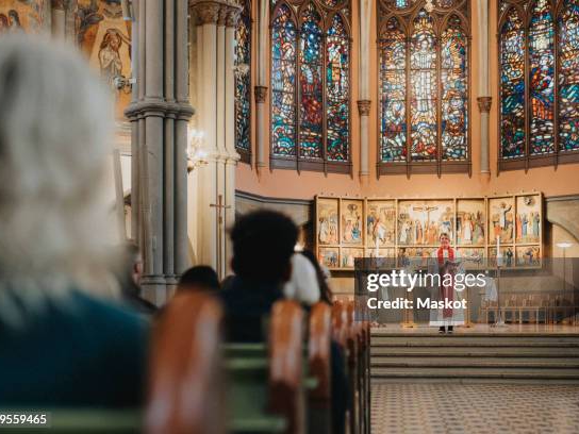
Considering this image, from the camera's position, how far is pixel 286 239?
3461mm

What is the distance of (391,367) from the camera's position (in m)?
14.7

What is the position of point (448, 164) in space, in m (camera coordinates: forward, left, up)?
(25.22, -4.26, 1.41)

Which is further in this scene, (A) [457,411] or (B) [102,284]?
(A) [457,411]

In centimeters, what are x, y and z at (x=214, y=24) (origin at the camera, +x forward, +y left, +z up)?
(1907, 152, 388)

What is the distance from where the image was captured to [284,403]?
133 centimetres

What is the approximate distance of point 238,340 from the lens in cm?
305

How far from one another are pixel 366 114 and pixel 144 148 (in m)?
14.6

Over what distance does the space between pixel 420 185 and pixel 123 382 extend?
80.0ft

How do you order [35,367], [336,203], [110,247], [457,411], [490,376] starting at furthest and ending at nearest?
1. [336,203]
2. [490,376]
3. [457,411]
4. [110,247]
5. [35,367]

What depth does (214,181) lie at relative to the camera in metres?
19.0

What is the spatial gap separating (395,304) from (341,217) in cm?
591

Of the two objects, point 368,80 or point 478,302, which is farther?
point 368,80

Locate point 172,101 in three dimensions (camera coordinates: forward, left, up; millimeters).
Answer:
(11744, 1450, 1437)

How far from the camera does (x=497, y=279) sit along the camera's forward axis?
60.9 ft

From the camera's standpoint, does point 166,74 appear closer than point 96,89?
No

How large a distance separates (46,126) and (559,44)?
24455 mm

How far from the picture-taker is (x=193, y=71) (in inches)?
755

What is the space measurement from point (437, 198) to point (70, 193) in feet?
76.2

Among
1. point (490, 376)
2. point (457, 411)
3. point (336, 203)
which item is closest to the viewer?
point (457, 411)

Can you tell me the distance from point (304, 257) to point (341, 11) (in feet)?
67.6

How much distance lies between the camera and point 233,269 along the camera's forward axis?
3.46 m

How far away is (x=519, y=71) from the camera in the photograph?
24788mm
